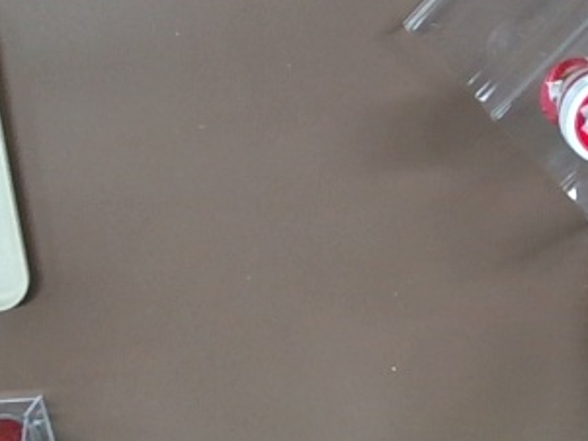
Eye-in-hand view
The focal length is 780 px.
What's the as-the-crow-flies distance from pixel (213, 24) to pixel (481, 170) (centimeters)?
24.0 cm
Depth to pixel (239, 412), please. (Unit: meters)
0.719 m
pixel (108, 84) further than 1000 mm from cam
No
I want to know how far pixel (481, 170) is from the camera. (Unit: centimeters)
61.8 cm
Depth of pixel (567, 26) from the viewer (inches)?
22.5 in
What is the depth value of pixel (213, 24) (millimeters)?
605 mm
